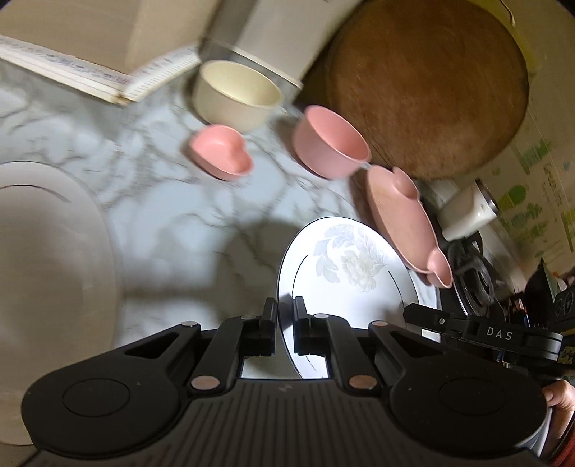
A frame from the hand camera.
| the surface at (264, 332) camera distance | 10 cm. |
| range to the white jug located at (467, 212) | 44 cm. |
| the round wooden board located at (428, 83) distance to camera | 33 cm. |
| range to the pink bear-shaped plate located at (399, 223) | 43 cm. |
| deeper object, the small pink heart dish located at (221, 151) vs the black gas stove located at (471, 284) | The black gas stove. |
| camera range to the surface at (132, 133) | 24 cm. |
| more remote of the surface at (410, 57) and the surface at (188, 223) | The surface at (410, 57). |
